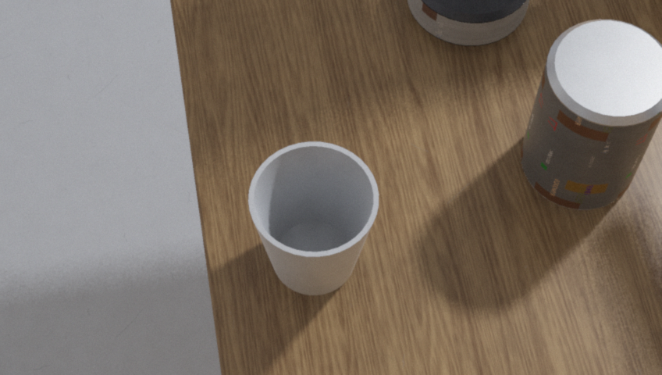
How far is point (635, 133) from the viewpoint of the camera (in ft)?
2.292

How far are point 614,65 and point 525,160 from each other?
0.333 ft

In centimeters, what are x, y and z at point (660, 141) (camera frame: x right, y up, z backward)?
(21.7, 3.1, -80.6)

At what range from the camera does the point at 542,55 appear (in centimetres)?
83.8

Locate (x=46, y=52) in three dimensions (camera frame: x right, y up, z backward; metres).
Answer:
(-0.389, 0.184, -1.668)

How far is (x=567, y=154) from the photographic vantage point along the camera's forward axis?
28.58 inches

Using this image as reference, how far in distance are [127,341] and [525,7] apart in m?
0.800

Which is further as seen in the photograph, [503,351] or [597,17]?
[597,17]

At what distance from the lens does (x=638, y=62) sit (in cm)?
70.3

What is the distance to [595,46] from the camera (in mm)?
708

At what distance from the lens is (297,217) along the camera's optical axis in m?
0.763

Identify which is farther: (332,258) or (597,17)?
(597,17)

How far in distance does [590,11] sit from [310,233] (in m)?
0.264

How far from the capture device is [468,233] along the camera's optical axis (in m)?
0.772

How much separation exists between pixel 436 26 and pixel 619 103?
0.178 meters

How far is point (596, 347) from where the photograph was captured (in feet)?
2.415

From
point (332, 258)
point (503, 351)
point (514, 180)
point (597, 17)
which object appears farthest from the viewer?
point (597, 17)
